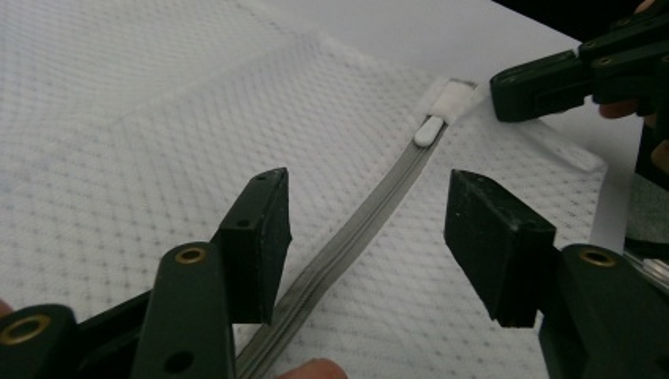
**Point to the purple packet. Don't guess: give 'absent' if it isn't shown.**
absent

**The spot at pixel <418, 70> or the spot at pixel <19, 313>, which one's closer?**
the spot at pixel <19, 313>

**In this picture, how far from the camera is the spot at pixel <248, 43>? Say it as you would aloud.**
twenty-three centimetres

